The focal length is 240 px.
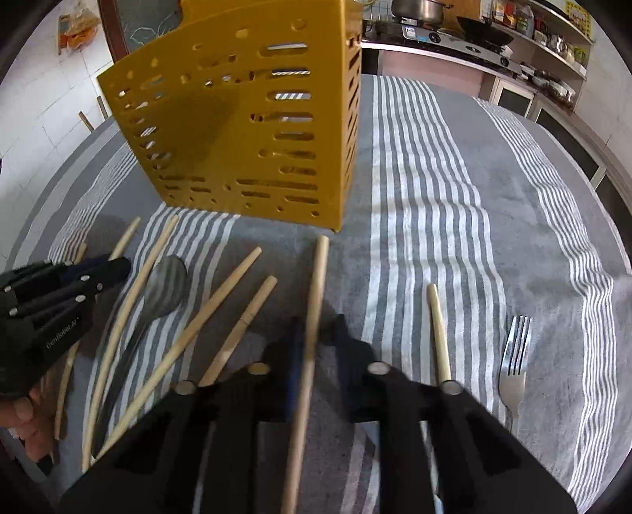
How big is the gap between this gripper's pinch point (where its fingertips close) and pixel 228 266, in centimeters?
6.3

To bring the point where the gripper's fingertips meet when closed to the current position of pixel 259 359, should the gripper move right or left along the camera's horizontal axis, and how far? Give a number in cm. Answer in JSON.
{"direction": "left", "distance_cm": 2.9}

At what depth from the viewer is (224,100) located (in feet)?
0.288

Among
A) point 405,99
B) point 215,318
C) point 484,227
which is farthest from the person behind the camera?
point 405,99

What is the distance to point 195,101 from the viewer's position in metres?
0.089

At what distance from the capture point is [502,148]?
0.200 metres

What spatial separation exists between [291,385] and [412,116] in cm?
28.2

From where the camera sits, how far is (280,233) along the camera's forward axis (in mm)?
150

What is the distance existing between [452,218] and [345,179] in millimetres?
81

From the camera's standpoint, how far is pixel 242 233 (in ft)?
0.496

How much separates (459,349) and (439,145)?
0.615ft

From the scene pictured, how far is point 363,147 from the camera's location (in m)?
0.194

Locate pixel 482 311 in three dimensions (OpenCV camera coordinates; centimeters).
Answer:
(9.6, 3.0, 11.4)

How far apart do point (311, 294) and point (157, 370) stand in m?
0.098

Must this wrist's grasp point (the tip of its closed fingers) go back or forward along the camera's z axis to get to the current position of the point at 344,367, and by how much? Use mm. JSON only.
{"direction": "back", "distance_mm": 47}

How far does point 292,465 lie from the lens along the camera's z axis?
81 millimetres

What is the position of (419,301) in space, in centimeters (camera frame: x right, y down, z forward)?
(5.6, 2.2, 12.2)

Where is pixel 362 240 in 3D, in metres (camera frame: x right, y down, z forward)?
(0.027, -0.012, 0.144)

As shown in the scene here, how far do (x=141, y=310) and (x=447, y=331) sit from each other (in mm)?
184

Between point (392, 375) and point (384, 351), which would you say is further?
point (384, 351)

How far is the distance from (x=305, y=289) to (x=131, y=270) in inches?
5.17

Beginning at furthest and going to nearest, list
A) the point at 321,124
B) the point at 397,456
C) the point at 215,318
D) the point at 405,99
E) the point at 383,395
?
1. the point at 405,99
2. the point at 215,318
3. the point at 321,124
4. the point at 383,395
5. the point at 397,456

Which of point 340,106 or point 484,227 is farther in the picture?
point 484,227

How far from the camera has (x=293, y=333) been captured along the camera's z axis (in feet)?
0.331

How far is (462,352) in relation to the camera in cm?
10.5

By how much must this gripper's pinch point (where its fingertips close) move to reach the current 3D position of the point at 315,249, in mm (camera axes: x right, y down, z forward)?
(-2, -42, 13)
